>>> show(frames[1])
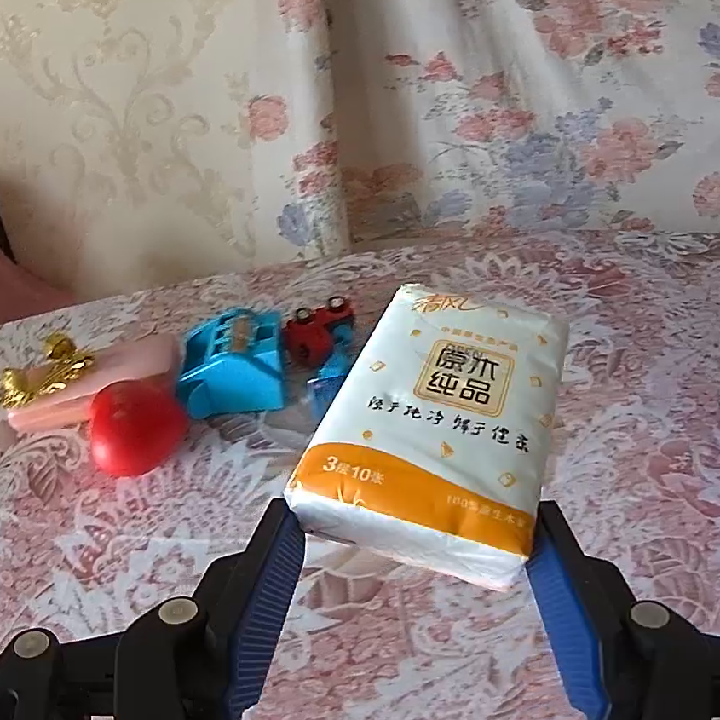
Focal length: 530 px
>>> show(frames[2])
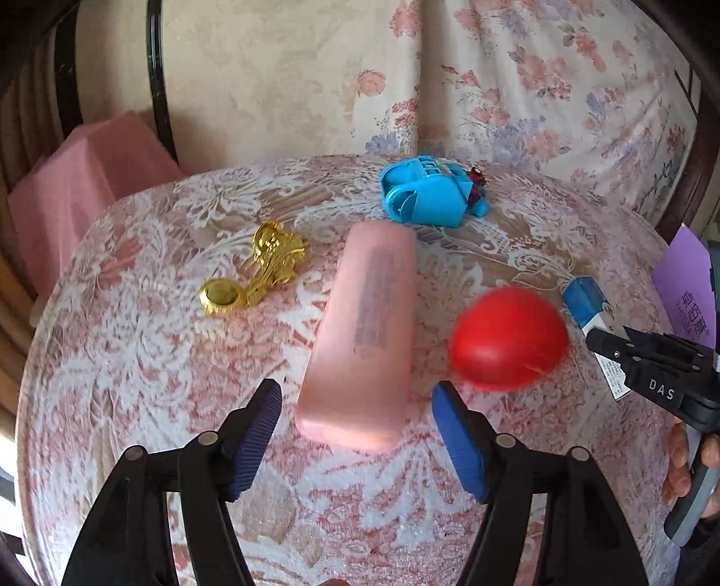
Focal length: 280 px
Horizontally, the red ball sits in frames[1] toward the left.
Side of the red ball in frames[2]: right.
